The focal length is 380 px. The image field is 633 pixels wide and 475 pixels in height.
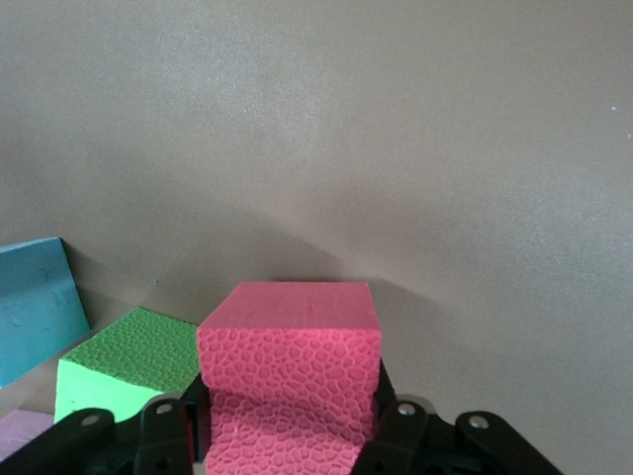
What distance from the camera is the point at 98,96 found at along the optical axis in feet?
0.647

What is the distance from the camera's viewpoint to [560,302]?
19.4cm

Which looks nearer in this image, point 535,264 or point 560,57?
point 560,57

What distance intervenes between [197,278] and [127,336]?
4.5 cm

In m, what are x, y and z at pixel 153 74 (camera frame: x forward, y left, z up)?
(0.192, 0.084, 0.084)

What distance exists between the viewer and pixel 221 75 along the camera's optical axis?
0.618 ft

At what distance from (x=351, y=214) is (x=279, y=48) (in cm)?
8.7

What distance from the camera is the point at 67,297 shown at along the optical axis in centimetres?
21.5

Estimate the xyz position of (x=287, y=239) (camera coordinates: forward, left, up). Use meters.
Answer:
(0.203, 0.017, 0.001)

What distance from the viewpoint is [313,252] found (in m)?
0.203

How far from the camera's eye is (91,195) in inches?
8.24

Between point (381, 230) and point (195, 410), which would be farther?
point (381, 230)

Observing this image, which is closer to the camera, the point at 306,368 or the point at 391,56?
the point at 306,368

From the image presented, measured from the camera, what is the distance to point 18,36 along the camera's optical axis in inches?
7.67

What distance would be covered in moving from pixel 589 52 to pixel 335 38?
0.114 meters

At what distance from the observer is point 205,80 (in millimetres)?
190

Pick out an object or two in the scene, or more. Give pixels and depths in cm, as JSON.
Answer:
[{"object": "green block", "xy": [134, 358], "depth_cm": 18.0}]

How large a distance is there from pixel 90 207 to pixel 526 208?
22.9 cm
